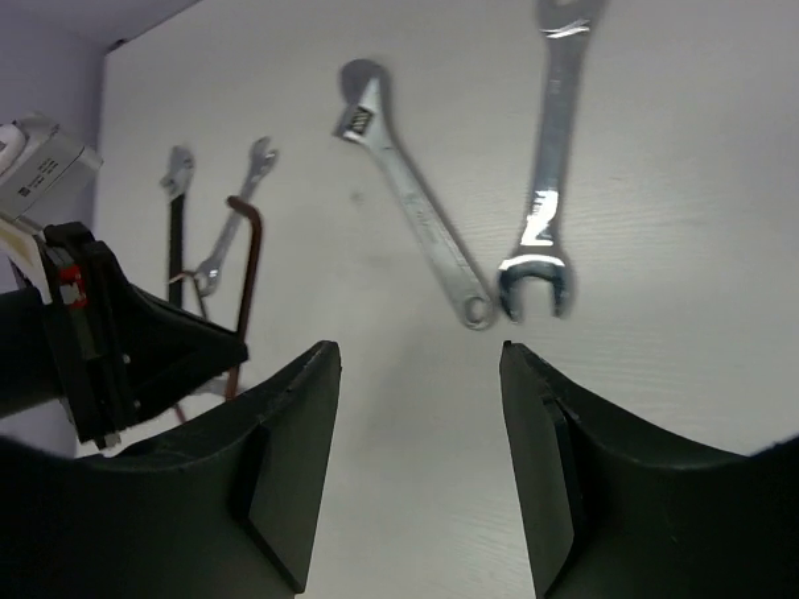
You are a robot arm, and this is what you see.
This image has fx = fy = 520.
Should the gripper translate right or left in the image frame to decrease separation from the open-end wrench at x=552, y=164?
Right.
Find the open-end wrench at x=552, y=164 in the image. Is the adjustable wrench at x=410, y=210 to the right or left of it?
Left.
